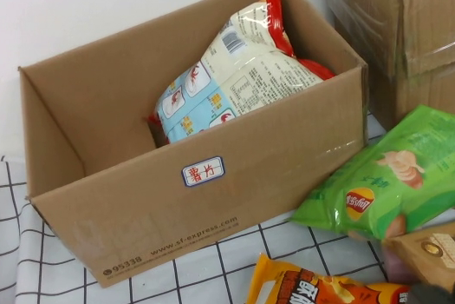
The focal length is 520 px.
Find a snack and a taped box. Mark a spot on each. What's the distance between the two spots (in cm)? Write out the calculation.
Snack: pixel (437, 156), depth ≈ 48.0 cm
Taped box: pixel (133, 203), depth ≈ 47.3 cm
Difference in the image plane ≈ 28.0 cm
Depth difference = 48.0 - 47.3 = 0.7 cm
Distance = √(difference in the image plane² + depth difference²) = √(28.0² + 0.7²) = 28.0 cm
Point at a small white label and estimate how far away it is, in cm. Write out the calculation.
Position in the image: (208, 169)
Opposite edges: (184, 178), (223, 164)
Size in the image = √((223 - 184)² + (178 - 164)²) = 41 px
Real size ≈ 3.8 cm
Depth = focal length × real size / size in the image = 520 × 3.8 / 41 = 48.2 cm
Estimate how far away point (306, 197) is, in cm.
55.4
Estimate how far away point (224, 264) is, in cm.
53.9
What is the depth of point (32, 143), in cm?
49.9
